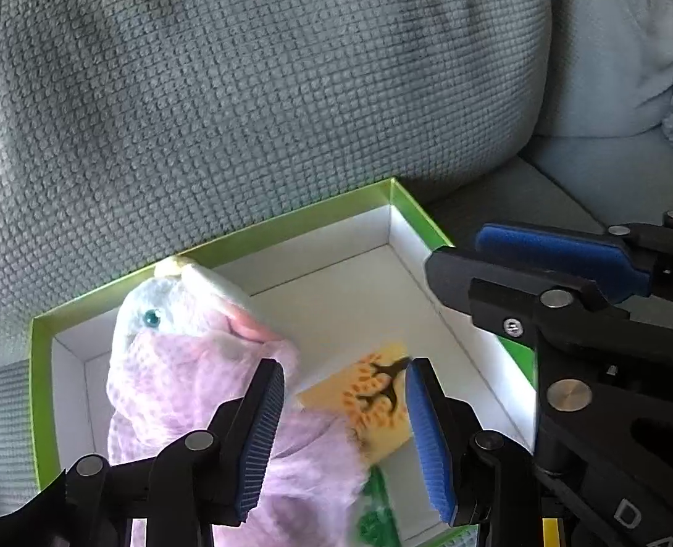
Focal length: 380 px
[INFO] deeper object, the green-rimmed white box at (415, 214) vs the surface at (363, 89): green-rimmed white box at (415, 214)
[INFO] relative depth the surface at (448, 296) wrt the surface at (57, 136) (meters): -0.043
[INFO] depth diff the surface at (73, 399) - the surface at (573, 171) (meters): -0.180
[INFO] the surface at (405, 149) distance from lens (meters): 0.243
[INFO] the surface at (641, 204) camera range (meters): 0.348
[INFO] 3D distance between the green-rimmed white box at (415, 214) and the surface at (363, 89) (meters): 0.086
